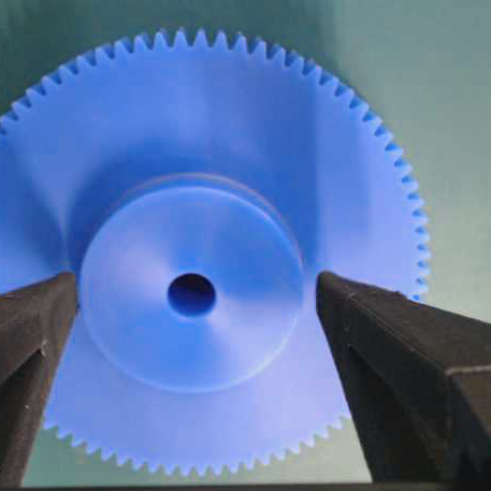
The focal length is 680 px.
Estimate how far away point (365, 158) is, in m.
0.192
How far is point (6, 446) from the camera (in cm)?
12.9
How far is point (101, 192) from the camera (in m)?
0.192
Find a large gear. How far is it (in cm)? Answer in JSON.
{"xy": [192, 253], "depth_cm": 19.0}
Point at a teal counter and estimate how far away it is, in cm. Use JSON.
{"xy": [488, 139], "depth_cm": 20.1}
